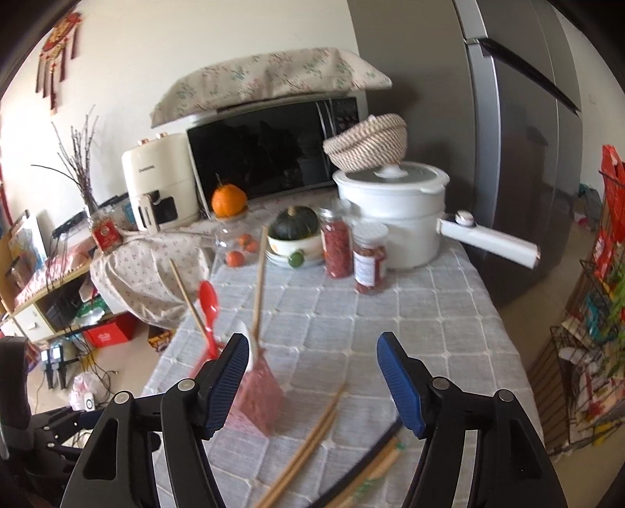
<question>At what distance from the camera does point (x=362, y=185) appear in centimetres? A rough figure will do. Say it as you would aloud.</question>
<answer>Thirty-eight centimetres</answer>
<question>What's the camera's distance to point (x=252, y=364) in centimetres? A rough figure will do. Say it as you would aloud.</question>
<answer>Twenty-two centimetres</answer>
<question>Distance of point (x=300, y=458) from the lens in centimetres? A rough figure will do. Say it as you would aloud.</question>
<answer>Twenty-one centimetres</answer>
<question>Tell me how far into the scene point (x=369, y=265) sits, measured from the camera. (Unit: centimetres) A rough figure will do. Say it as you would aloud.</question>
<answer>Thirty-eight centimetres</answer>
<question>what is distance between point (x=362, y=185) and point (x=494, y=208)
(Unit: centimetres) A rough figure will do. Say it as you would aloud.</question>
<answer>Thirty-two centimetres</answer>
